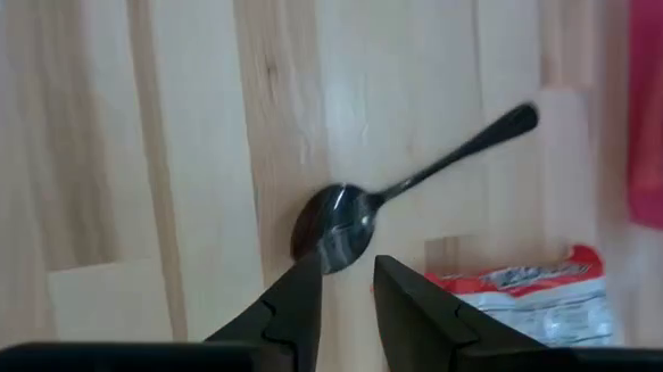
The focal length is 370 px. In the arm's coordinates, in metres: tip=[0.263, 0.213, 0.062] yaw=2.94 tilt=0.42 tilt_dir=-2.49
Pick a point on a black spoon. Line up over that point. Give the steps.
Black spoon: at (342, 222)
Going straight down, the gripper lands at: (299, 241)
Error right in the picture ≈ 0.019 m
Error up in the picture ≈ 0.009 m
Picture right, in the arm's axes = (cos(yaw), sin(yaw)) = (cos(2.94), sin(2.94)) = (-0.980, 0.200)
Picture up, in the arm's axes = (-sin(yaw), cos(yaw)) = (-0.200, -0.980)
Move = error right * picture right + error up * picture up = 0.019 * (-0.980, 0.200) + 0.009 * (-0.200, -0.980) = (-0.020, -0.005) m
Goal = tip + move = (0.263, 0.213) + (-0.020, -0.005) = (0.243, 0.208) m
Length of the move = sqrt((-0.020)^2 + (-0.005)^2) = 0.021 m
Lined up before the move (within 0.02 m)? 0.021 >= 0.02, so no
